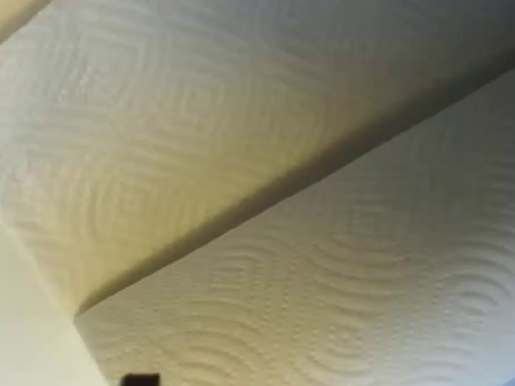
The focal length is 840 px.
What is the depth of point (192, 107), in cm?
35.4
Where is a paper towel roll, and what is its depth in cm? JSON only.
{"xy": [366, 308], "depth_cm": 32.2}
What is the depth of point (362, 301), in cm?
32.2
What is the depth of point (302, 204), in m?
0.36
